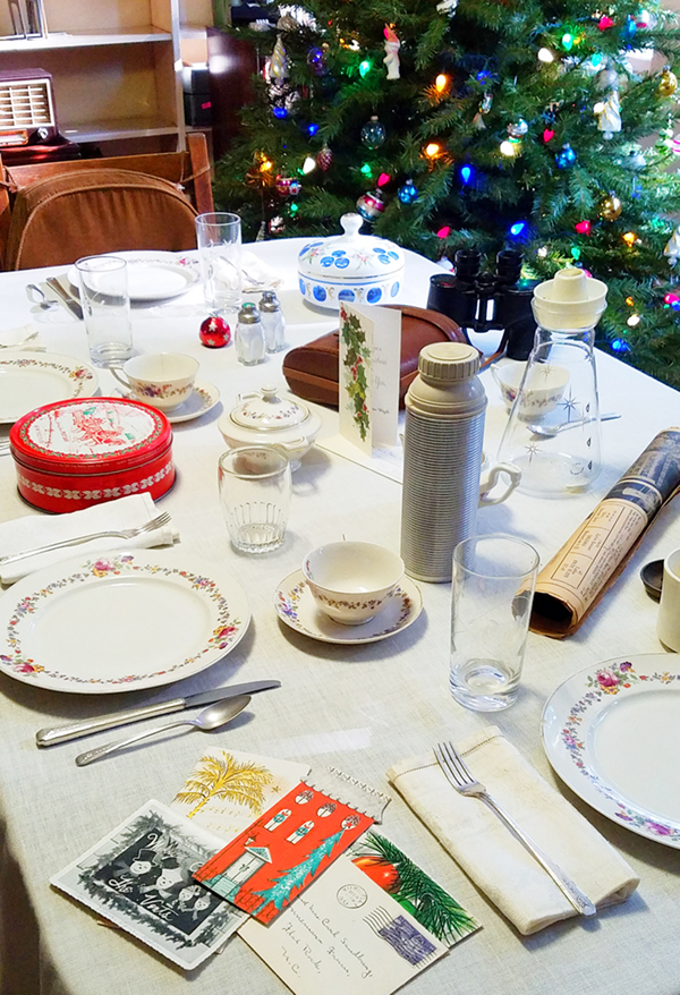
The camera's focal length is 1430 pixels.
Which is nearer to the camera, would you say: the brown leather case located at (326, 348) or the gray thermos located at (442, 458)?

the gray thermos

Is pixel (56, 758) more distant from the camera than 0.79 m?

yes

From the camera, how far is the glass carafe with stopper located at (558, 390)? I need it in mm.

1747 mm

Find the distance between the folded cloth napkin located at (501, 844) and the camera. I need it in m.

1.215 m

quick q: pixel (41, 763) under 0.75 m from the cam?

no

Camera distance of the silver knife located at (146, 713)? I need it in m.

1.349 m

